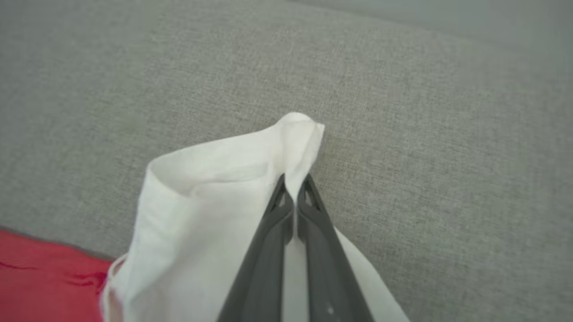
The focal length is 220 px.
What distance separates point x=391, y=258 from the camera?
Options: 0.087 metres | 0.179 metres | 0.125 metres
0.125 metres
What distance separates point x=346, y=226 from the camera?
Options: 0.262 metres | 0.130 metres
0.130 metres
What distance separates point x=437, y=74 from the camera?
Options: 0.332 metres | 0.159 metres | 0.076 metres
0.159 metres
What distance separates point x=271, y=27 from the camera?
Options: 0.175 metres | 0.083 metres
0.175 metres
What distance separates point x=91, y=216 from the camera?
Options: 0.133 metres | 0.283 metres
0.133 metres
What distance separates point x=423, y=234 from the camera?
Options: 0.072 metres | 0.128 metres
0.128 metres
